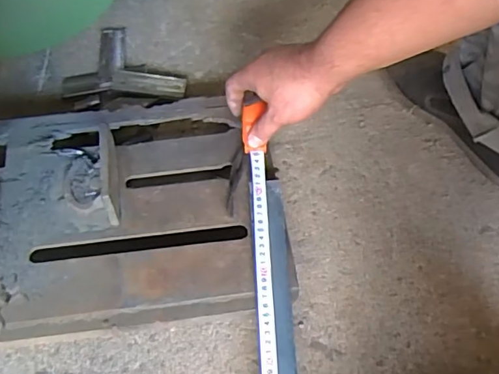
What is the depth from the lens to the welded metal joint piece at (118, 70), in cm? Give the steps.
Edge pixels: (62, 81), (187, 82)
Real size parallel to the image plane ~ 19.9 cm
Size in the image = sqrt((187 - 62)**2 + (82 - 81)**2) = 125 px
Focal length ~ 510 px
Depth = focal length * real size / size in the image = 510 * 19.9 / 125 = 81.2 cm
